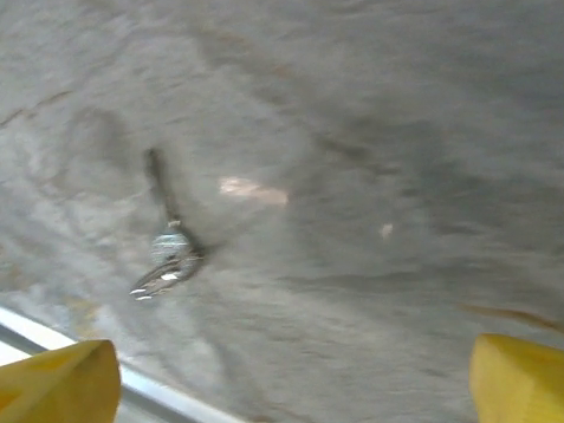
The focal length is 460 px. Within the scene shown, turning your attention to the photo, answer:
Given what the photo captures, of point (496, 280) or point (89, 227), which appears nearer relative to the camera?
point (496, 280)

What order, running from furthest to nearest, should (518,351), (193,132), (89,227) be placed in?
(89,227) > (193,132) > (518,351)

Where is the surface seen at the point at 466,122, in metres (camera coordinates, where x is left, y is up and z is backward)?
(-0.040, 0.019, -0.098)

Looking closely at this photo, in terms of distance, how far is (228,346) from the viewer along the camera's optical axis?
0.14 meters

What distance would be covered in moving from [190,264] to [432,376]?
0.239 feet

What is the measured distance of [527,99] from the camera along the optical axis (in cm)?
9.2

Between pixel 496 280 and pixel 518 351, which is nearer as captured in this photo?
pixel 518 351

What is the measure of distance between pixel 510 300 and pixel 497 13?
63 millimetres

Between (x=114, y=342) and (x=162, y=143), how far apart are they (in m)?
0.08

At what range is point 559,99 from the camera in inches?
3.53

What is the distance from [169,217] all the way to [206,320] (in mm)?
34

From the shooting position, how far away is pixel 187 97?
12.4 centimetres

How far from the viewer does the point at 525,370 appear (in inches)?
2.94

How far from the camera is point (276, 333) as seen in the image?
13.5 cm

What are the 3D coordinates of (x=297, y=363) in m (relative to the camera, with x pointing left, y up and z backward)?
(-0.004, -0.043, -0.135)

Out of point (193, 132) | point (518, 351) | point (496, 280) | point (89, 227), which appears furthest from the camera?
point (89, 227)

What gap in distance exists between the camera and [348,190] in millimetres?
113

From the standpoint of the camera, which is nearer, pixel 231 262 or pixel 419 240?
pixel 419 240

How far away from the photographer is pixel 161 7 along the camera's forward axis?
11.9 cm

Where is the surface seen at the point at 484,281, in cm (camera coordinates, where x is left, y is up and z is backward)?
(-4.7, -1.6, -10.6)

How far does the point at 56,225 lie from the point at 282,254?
8.4cm

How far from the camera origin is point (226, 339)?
14.3 cm

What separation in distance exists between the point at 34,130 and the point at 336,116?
103 mm
